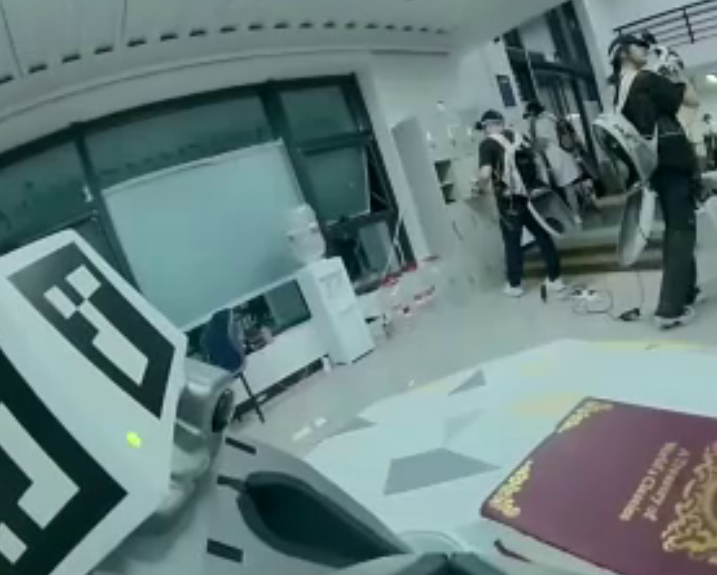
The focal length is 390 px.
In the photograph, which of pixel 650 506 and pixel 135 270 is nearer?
pixel 650 506

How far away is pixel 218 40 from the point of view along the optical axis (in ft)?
9.993

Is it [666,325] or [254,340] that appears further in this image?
[254,340]

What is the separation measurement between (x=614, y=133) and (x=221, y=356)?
107.59 inches

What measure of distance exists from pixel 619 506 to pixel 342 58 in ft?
13.775

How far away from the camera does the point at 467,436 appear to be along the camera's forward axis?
1.255 feet

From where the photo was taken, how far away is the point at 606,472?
199 millimetres

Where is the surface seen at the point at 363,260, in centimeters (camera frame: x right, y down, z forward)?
(5.1, -29.1, 423.1)

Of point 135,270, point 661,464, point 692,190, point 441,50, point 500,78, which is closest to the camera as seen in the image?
point 661,464

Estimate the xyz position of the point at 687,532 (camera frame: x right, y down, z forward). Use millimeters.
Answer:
(169, 124, 131)

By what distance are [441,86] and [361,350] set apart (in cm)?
304.4

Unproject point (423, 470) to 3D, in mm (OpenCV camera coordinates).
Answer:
(60, 181, 357)

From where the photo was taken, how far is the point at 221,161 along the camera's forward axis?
3.474m

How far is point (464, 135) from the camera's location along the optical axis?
3.796 meters

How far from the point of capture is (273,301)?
11.886 ft

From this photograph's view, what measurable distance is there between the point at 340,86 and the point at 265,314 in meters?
2.454

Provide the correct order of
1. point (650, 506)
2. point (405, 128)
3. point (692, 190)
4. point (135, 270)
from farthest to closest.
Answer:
point (405, 128) > point (135, 270) > point (692, 190) > point (650, 506)

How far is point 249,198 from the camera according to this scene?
11.738ft

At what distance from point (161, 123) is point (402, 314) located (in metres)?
2.655

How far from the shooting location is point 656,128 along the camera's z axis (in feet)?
5.197

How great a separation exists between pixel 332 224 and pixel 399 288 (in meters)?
1.022

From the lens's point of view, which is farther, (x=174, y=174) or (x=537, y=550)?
(x=174, y=174)

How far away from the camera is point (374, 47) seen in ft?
12.207
